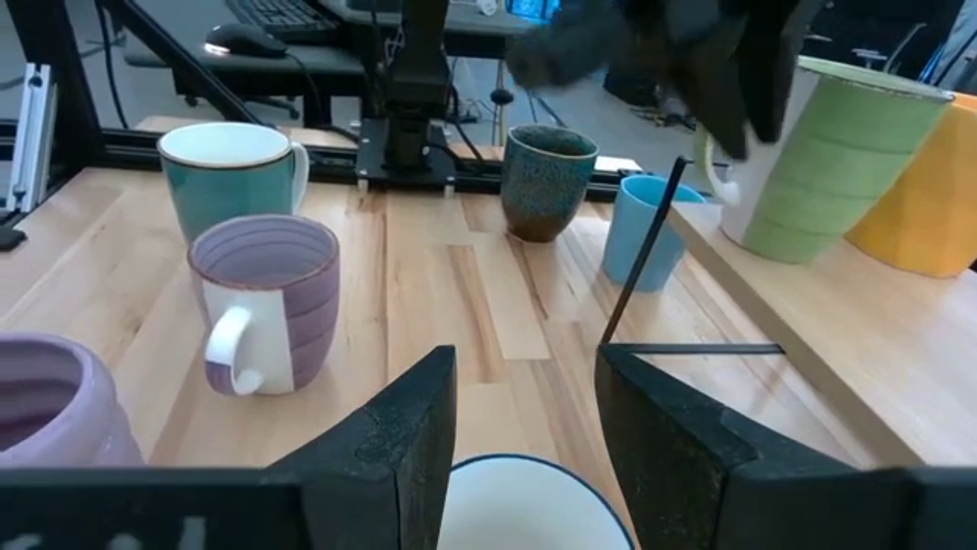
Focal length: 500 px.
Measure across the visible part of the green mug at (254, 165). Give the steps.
Physical size ≈ 12.1 cm
Edges: (170, 188), (305, 152)
Size in the image = √((305 − 170)² + (188 − 152)²) = 140 px
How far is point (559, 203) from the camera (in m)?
0.532
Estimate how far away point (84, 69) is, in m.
0.510
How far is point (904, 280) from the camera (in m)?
0.310
